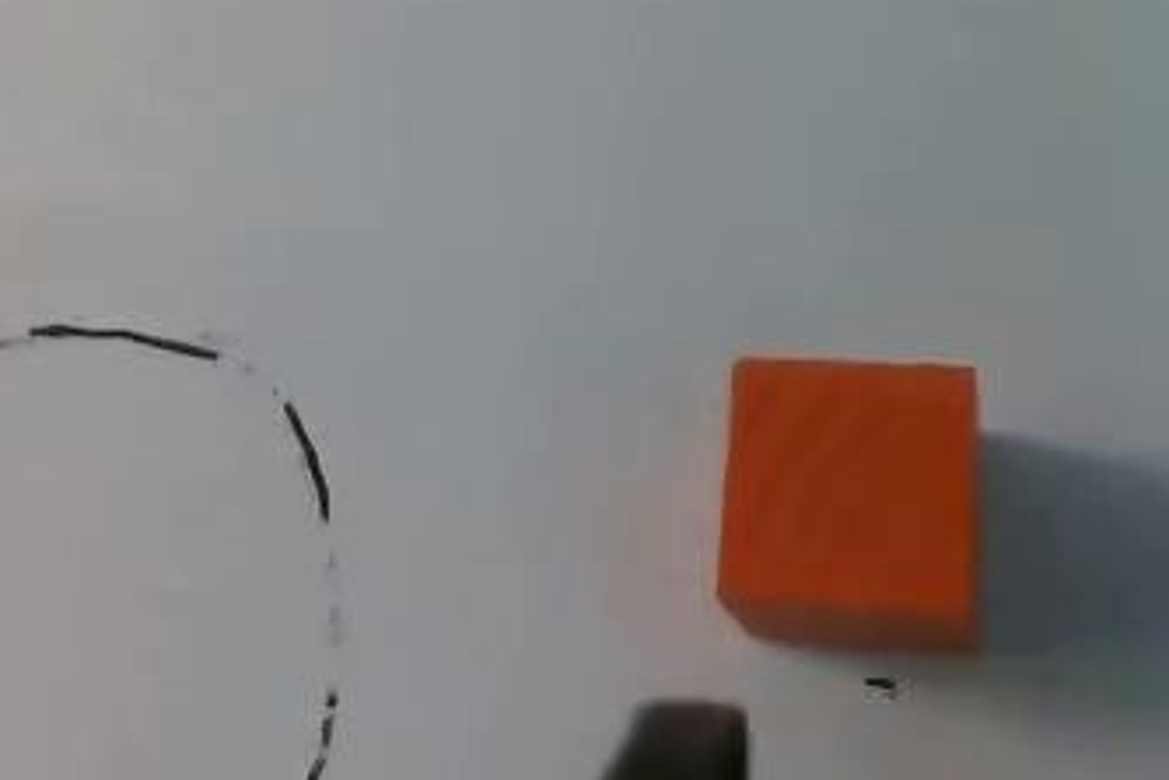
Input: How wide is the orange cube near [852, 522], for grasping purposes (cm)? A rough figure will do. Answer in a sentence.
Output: It's about 5 cm across.
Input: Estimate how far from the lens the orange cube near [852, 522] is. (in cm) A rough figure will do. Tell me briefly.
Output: Around 40 cm.
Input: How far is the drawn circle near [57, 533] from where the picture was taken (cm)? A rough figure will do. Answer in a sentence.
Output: It's roughly 48 cm from the lens.
